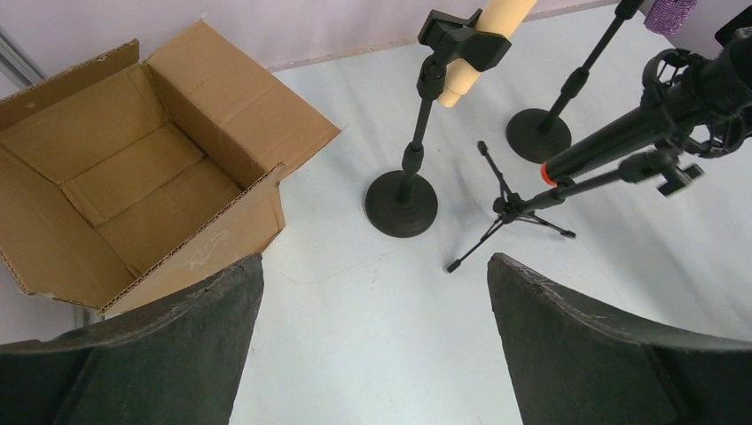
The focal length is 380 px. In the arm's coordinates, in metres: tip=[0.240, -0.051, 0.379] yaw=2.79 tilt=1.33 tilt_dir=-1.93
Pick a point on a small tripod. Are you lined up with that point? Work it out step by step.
Small tripod: at (654, 163)
Spot straight below the gripper: (366, 358)
Gap right in the picture ≈ 0.253 m
Gap up in the picture ≈ 0.141 m
Picture right, in the arm's axes = (cos(yaw), sin(yaw)) = (cos(2.79), sin(2.79)) = (-0.939, 0.344)
Picture up, in the arm's axes = (-sin(yaw), cos(yaw)) = (-0.344, -0.939)
Move = gap right * picture right + gap up * picture up = 0.253 * (-0.939, 0.344) + 0.141 * (-0.344, -0.939) = (-0.286, -0.045) m
Target = tip + move = (0.240, -0.051) + (-0.286, -0.045) = (-0.046, -0.096) m
Distance to move = sqrt((-0.286)^2 + (-0.045)^2) = 0.290 m
Lined up (within 0.02 m)? 0.290 >= 0.02, so no
